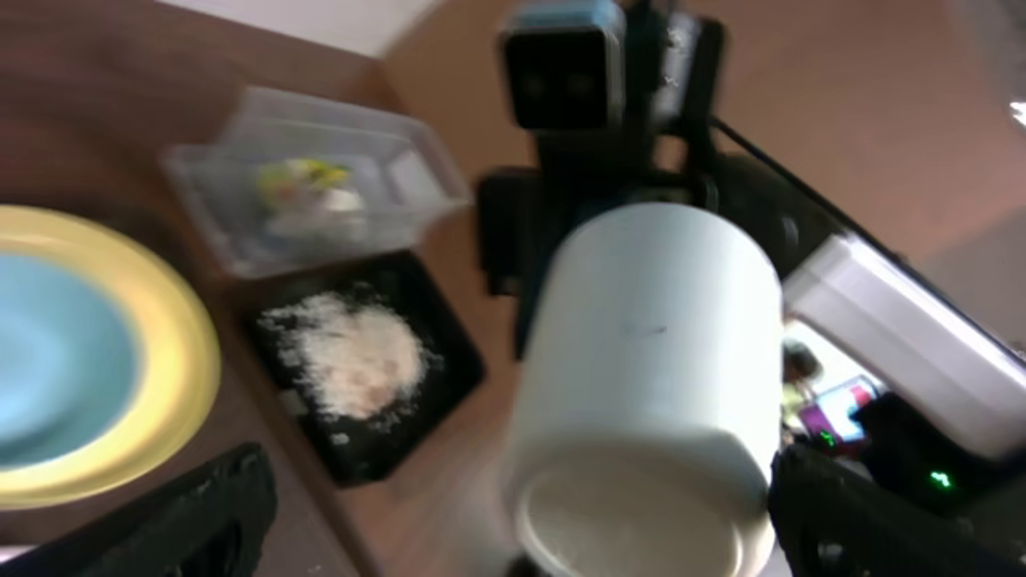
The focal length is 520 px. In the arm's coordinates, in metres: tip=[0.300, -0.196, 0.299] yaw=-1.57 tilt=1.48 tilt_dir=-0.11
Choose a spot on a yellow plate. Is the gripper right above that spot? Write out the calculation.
Yellow plate: at (98, 254)
Spot straight below the gripper: below the image
Gap right in the image ≈ -0.102 m
Gap up in the image ≈ 0.237 m
Image right, in the arm's axes = (cos(yaw), sin(yaw)) = (cos(-1.57), sin(-1.57)) = (0.001, -1.000)
Image up, in the arm's axes = (-sin(yaw), cos(yaw)) = (1.000, 0.001)
Move = gap right × image right + gap up × image up = -0.102 × (0.001, -1.000) + 0.237 × (1.000, 0.001) = (0.237, 0.102) m
New position = tip + move = (0.300, -0.196) + (0.237, 0.102) = (0.537, -0.094) m
Length of the move = √(0.237² + 0.102²) = 0.258 m
Lined up (within 0.02 m)? 0.258 ≥ 0.02, so no
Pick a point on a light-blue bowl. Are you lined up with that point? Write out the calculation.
Light-blue bowl: at (69, 355)
Spot straight below the gripper: below the image
Gap right in the image ≈ -0.070 m
Gap up in the image ≈ 0.177 m
Image right, in the arm's axes = (cos(yaw), sin(yaw)) = (cos(-1.57), sin(-1.57)) = (0.001, -1.000)
Image up, in the arm's axes = (-sin(yaw), cos(yaw)) = (1.000, 0.001)
Move = gap right × image right + gap up × image up = -0.070 × (0.001, -1.000) + 0.177 × (1.000, 0.001) = (0.177, 0.070) m
New position = tip + move = (0.300, -0.196) + (0.177, 0.070) = (0.477, -0.126) m
Length of the move = √(0.177² + 0.070²) = 0.190 m
Lined up (within 0.02 m)? 0.190 ≥ 0.02, so no
